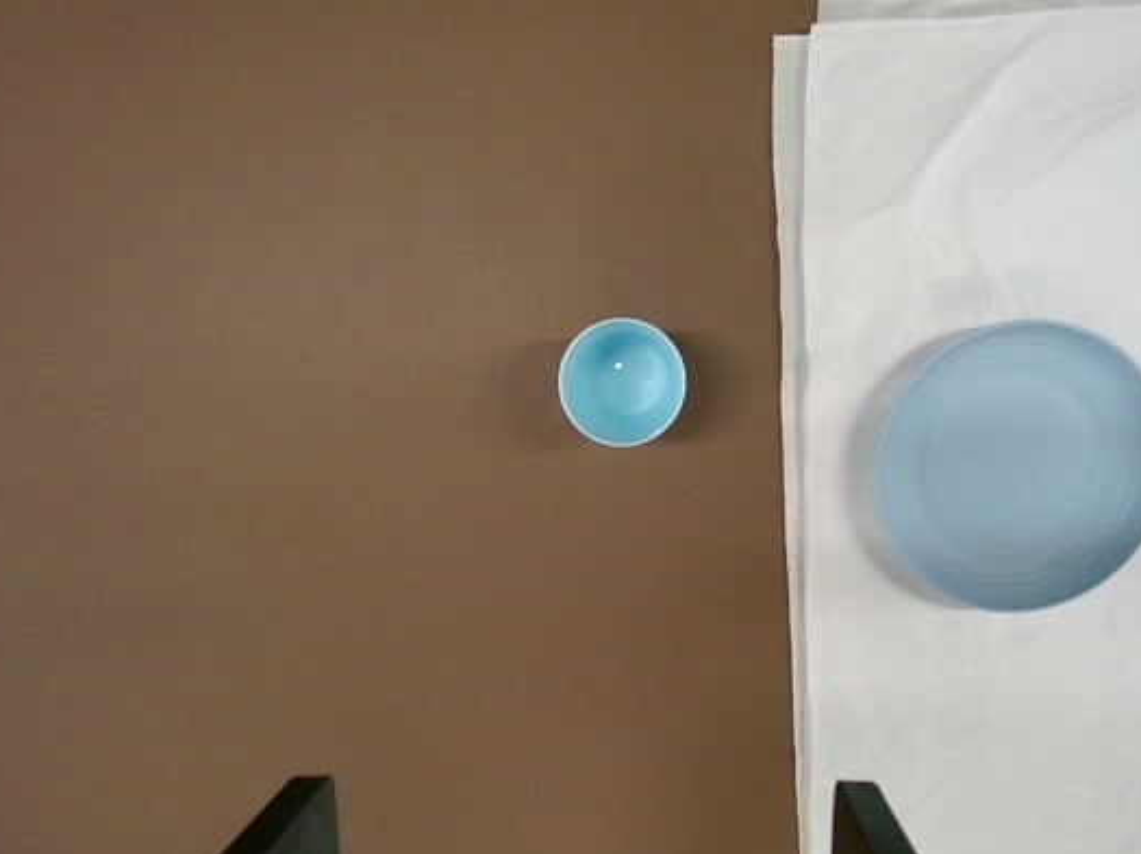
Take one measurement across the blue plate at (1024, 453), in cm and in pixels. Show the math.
Physical span ≈ 19.6 cm
Edges: (1022, 322), (1022, 609)
Apparent span = 609 − 322 = 287 px
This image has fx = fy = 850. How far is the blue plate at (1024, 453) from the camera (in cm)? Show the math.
Distance from the camera = focal length × physical span ÷ apparent span = 850 × 19.6 ÷ 287 = 58.0 cm
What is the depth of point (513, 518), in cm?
60.5
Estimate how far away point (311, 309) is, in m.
0.583
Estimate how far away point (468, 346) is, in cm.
58.5
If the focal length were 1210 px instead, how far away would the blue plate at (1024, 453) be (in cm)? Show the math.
Distance from the camera = focal length × physical span ÷ apparent span = 1210 × 19.6 ÷ 287 = 82.6 cm
